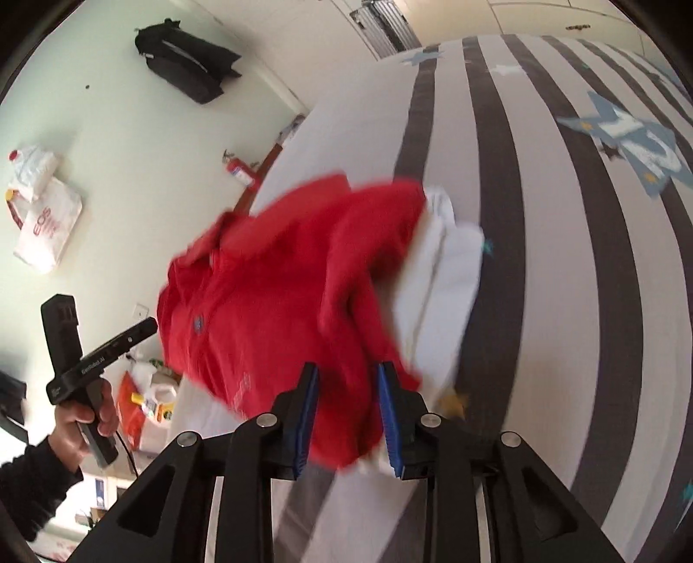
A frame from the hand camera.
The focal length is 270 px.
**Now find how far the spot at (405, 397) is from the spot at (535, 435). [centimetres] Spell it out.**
Ten centimetres

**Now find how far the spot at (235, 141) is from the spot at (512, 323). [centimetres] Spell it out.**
One hundred ninety-three centimetres

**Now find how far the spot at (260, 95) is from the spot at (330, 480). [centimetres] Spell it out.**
Two hundred twenty-two centimetres

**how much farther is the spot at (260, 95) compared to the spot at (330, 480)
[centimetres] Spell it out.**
One hundred thirty-four centimetres

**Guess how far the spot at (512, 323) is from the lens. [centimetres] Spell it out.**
Fifteen centimetres

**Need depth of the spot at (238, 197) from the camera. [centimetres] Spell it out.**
One hundred sixty-three centimetres

